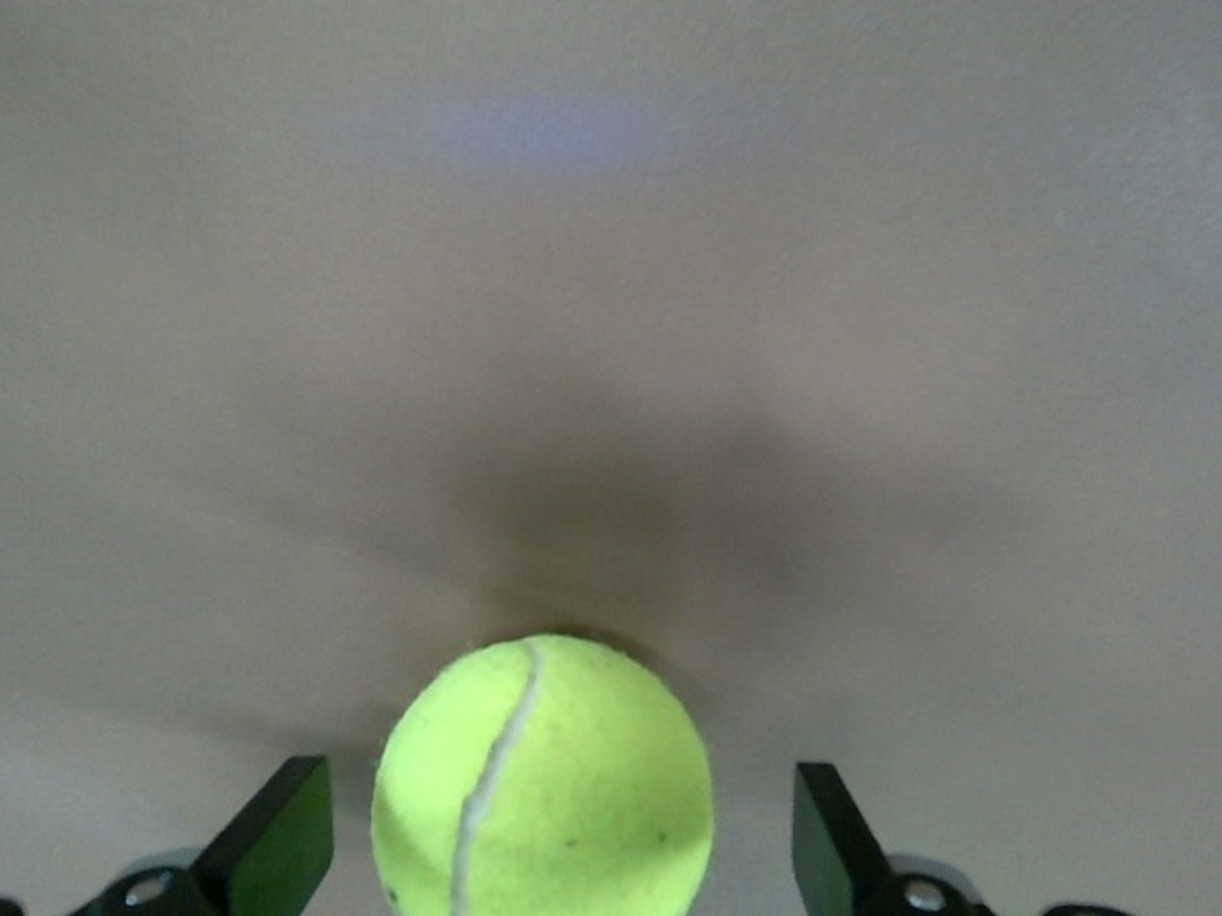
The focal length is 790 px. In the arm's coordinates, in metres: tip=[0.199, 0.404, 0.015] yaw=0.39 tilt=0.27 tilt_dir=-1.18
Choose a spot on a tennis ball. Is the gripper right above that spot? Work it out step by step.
Tennis ball: pixel (545, 806)
Where the gripper would land: (569, 780)
Gap right in the image ≈ -0.003 m
Gap up in the image ≈ 0.010 m, ignoring height (the point only appears below the landing spot because of the viewpoint)
Image right, in the arm's axes = (cos(yaw), sin(yaw)) = (cos(0.39), sin(0.39)) = (0.925, 0.380)
Image up, in the arm's axes = (-sin(yaw), cos(yaw)) = (-0.380, 0.925)
Move = gap right × image right + gap up × image up = -0.003 × (0.925, 0.380) + 0.010 × (-0.380, 0.925) = (-0.007, 0.008) m
Target = tip + move = (0.199, 0.404) + (-0.007, 0.008) = (0.192, 0.412) m
Distance to move = √((-0.007)² + 0.008²) = 0.011 m
Lined up (within 0.02 m)? 0.011 < 0.02, so yes
